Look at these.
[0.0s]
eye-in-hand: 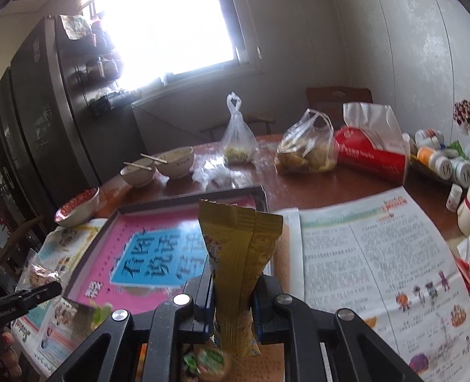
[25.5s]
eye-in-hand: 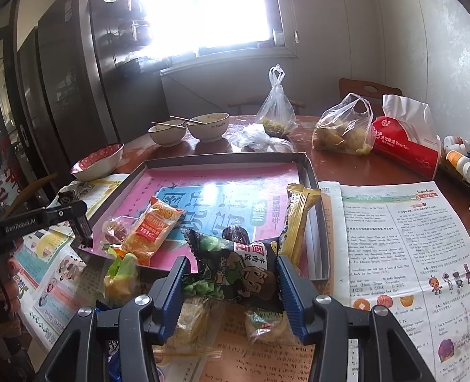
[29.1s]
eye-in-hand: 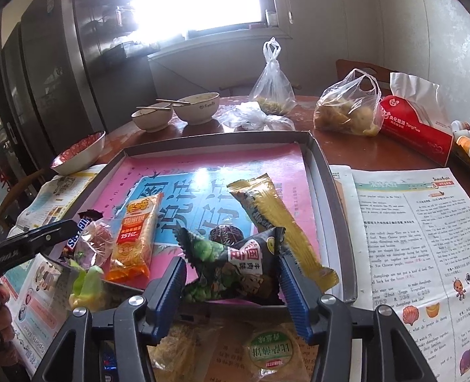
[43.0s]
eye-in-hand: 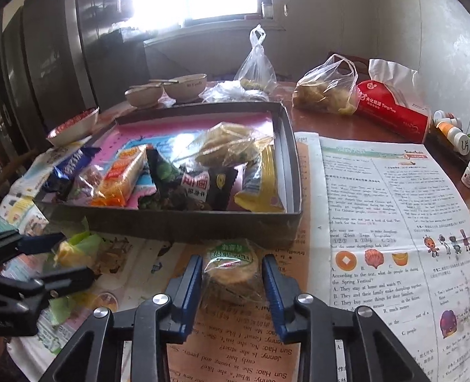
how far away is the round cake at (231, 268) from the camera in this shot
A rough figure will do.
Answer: Approx. 11 cm.
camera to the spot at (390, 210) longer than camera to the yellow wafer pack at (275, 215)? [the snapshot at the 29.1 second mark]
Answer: Yep.
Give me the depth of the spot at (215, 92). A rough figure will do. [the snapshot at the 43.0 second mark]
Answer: Approx. 38 cm.
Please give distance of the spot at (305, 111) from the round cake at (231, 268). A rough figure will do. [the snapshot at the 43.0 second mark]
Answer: Approx. 36 cm.
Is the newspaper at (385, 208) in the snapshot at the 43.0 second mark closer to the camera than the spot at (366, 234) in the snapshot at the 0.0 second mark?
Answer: Yep.
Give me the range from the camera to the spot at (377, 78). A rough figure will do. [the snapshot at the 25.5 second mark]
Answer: Approx. 95 cm.
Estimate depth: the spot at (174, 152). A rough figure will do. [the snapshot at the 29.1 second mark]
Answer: Approx. 31 cm.
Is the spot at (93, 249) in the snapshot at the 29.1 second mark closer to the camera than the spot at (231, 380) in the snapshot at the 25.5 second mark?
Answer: Nope.
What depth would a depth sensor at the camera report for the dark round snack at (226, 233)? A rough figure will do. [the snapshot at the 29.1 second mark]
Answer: Approx. 15 cm.
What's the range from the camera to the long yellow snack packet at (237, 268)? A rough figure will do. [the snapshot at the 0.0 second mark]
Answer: Approx. 8 cm.
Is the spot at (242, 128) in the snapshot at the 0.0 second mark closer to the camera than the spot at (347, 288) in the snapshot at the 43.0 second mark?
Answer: Nope.
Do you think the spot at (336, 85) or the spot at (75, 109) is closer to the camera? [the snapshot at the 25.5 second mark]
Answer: The spot at (75, 109).
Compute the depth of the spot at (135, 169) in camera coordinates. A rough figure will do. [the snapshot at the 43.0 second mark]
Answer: Approx. 19 cm.
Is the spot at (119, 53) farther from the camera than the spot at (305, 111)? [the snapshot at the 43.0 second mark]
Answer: Yep.
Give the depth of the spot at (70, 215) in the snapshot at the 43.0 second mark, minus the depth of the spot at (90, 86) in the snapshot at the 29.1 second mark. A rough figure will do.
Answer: -51 cm.
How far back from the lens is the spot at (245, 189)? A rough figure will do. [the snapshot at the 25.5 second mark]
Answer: Approx. 30 cm.
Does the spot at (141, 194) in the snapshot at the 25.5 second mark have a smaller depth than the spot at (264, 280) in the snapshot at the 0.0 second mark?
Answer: Nope.
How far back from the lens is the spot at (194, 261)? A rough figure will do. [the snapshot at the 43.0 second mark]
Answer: Approx. 11 cm.
